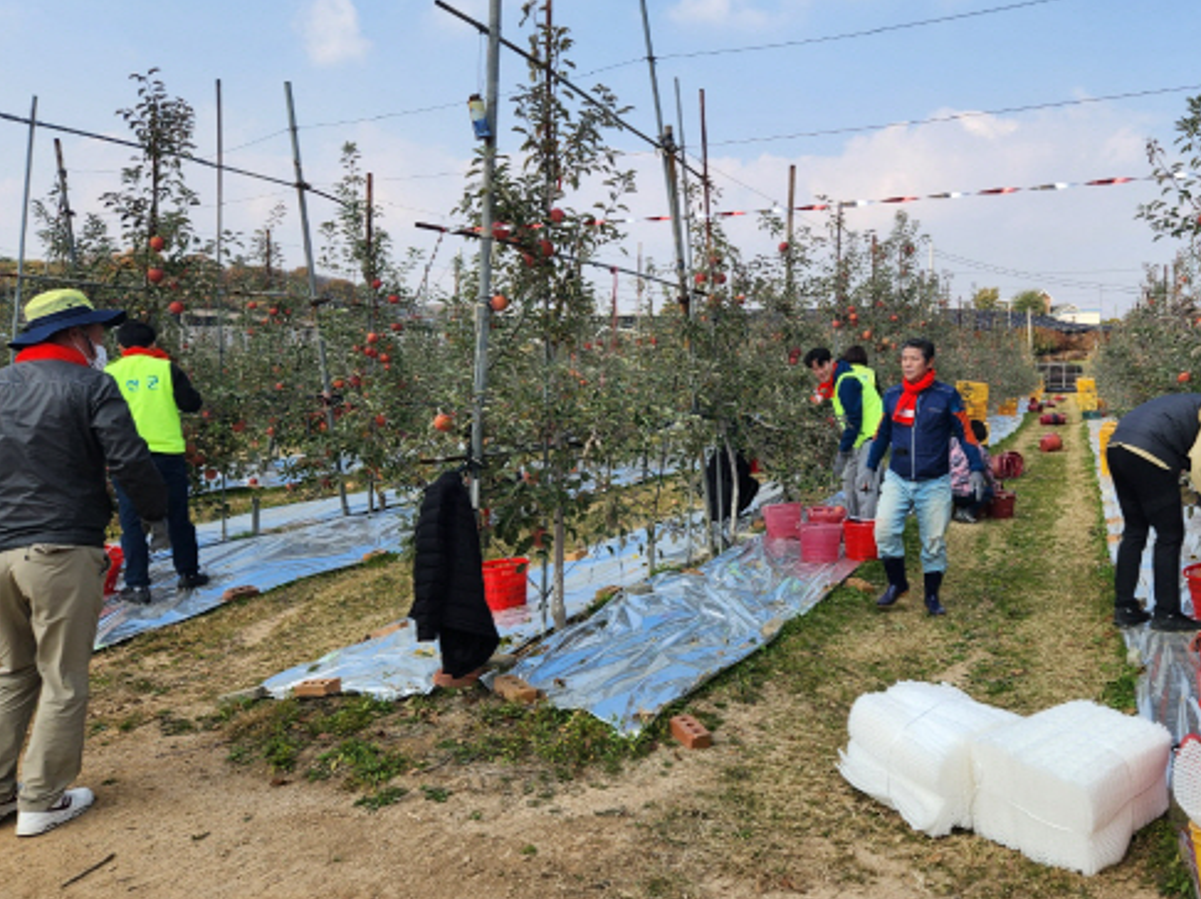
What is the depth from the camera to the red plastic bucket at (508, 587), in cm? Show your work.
Edge pixels: (505, 557), (505, 609)
Physical span across the line of sight ≈ 33.3 cm
Span in the image = 609 - 557 = 52 px
Focal length ≈ 930 px
Distance from the camera = focal length · physical span / span in the image = 930 · 33.3 / 52 = 595.6 cm
